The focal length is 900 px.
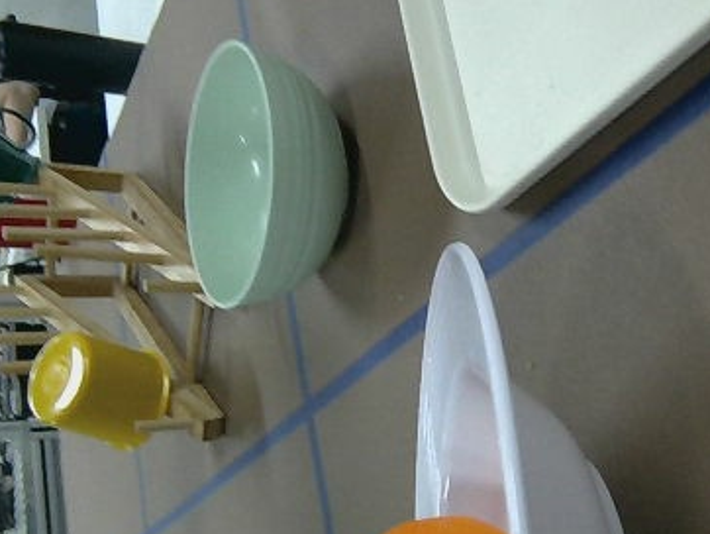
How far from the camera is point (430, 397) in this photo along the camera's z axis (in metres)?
0.315

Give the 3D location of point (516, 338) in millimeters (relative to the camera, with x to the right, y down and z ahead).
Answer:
(63, 28, 348)

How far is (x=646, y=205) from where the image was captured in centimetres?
28.8

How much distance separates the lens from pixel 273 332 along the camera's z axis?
0.571m

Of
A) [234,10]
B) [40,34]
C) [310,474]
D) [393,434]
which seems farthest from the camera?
[40,34]

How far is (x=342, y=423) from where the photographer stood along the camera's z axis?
0.483 m

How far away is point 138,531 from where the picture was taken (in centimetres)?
86.2

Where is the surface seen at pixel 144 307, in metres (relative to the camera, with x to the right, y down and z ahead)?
(-0.183, 0.036, 0.815)

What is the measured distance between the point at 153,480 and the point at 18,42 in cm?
59.1

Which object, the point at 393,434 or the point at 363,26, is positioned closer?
the point at 393,434

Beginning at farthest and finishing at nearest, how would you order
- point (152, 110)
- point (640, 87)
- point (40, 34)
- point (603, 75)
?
point (40, 34) > point (152, 110) > point (603, 75) > point (640, 87)

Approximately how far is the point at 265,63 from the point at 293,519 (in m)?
0.264

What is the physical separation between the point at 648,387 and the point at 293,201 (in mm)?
205

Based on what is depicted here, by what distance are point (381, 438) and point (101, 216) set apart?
383 millimetres

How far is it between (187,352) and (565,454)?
542 mm

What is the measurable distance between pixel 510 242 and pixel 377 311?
113 millimetres

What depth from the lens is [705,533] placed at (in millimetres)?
257

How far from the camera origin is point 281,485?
555mm

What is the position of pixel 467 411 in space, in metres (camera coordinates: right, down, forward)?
(0.036, 0.046, 0.287)

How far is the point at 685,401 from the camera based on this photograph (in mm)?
268

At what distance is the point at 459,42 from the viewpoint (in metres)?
0.382

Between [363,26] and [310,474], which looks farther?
[310,474]

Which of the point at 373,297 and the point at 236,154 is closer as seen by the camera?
the point at 373,297
